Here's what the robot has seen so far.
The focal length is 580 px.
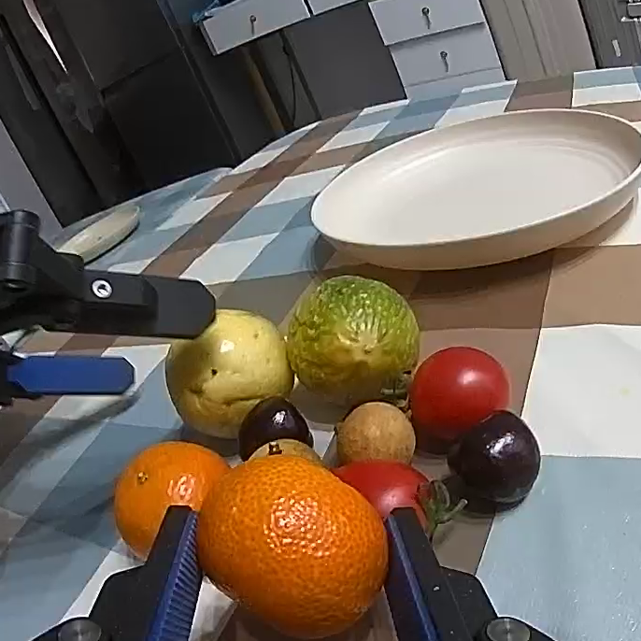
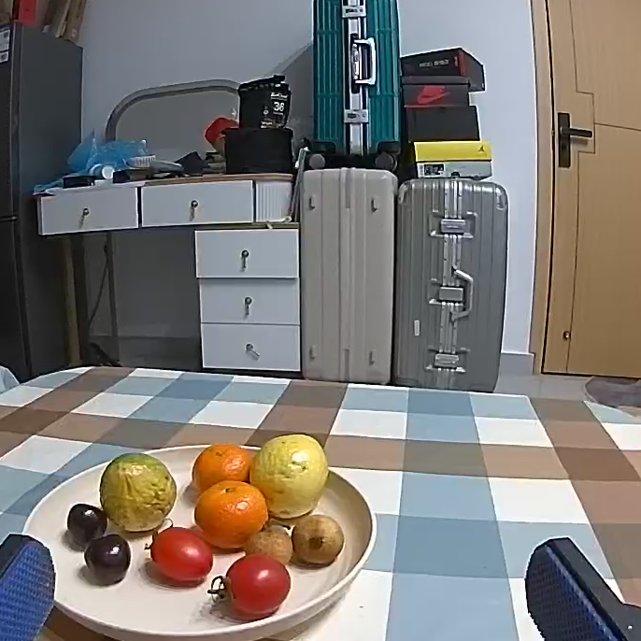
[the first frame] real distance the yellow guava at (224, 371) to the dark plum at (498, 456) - 3.7 inches.
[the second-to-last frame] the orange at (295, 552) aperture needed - 1.6 inches.
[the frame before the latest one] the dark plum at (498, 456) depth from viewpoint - 5.6 inches.
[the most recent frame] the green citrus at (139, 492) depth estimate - 12.3 inches.
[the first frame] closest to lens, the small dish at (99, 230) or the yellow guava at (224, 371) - The yellow guava.
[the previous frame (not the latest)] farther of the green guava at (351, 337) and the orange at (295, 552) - The green guava.
